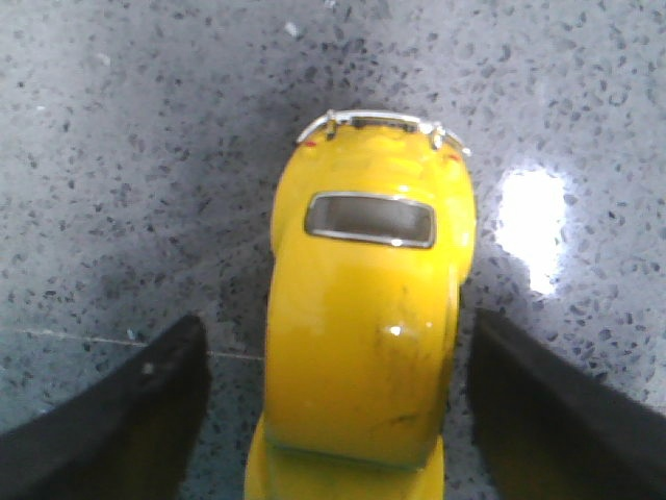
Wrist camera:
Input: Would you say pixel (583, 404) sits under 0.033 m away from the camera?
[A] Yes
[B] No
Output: [B] No
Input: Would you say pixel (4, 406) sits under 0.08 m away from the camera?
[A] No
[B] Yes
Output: [A] No
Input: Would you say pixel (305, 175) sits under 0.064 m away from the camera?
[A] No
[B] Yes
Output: [A] No
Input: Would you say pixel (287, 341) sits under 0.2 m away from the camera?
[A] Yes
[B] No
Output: [A] Yes
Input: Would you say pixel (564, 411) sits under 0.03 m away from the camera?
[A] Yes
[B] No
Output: [B] No
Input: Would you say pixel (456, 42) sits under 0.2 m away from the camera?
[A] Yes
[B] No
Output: [A] Yes
